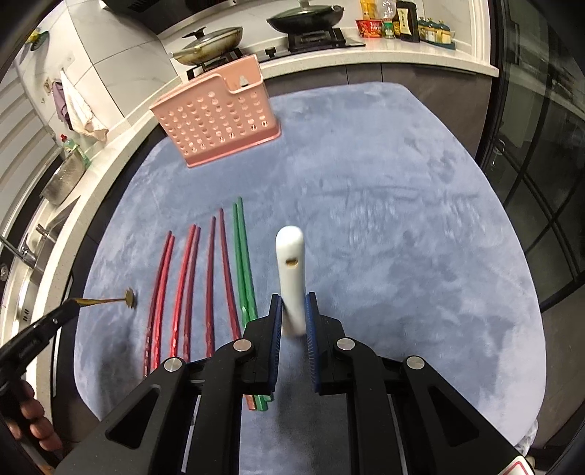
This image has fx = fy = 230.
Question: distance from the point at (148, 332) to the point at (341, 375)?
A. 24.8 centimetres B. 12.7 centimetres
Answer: A. 24.8 centimetres

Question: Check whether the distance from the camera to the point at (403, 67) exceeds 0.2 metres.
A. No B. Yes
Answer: B. Yes

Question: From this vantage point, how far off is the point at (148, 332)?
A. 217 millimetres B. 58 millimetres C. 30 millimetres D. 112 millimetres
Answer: A. 217 millimetres

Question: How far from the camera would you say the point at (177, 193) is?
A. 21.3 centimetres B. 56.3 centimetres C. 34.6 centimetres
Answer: C. 34.6 centimetres

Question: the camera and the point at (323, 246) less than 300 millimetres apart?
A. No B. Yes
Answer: B. Yes

